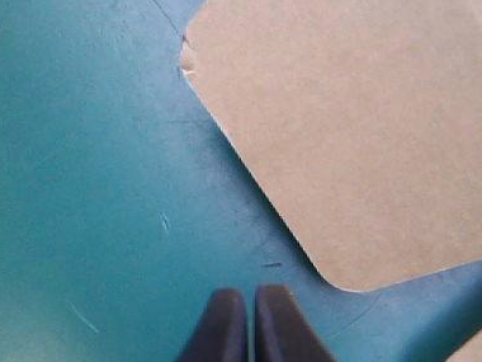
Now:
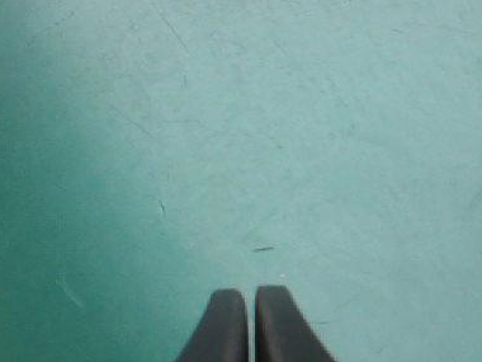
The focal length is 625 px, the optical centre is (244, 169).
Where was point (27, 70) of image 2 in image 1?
[2, 61]
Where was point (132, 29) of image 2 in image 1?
[115, 8]
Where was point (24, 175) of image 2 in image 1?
[14, 187]
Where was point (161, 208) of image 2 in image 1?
[162, 222]
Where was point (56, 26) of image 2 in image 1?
[28, 4]
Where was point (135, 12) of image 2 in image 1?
out of view
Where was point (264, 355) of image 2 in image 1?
on the gripper
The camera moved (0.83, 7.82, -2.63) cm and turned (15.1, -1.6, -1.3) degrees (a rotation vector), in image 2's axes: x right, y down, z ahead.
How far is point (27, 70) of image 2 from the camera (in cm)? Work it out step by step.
Match in image 1: (2, 61)
Lens distortion: small
Without the rotation = (2, 61) rotated by (-15.1, 1.6, 1.3) degrees = (25, 222)
Shift in y = 222 − 70 = 152 px
Pixels from centre = 222 − 169 = 53 px
Depth = (focal length × move down − pixels from centre × move ahead) / shift = (625 × 7.82 − 53 × (-2.63)) / 152 = (4887.5 − (-139.39)) / 152 = 5026.89 / 152 = 33.1 cm
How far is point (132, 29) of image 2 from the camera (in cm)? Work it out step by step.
Match in image 1: (115, 8)
Lens distortion: small
Without the rotation = (115, 8) rotated by (-15.1, 1.6, 1.3) degrees = (139, 174)
Shift in y = 174 − 29 = 145 px
Pixels from centre = 174 − 169 = 5 px
Depth = (focal length × move down − pixels from centre × move ahead) / shift = (625 × 7.82 − 5 × (-2.63)) / 145 = (4887.5 − (-13.15)) / 145 = 4900.65 / 145 = 33.8 cm
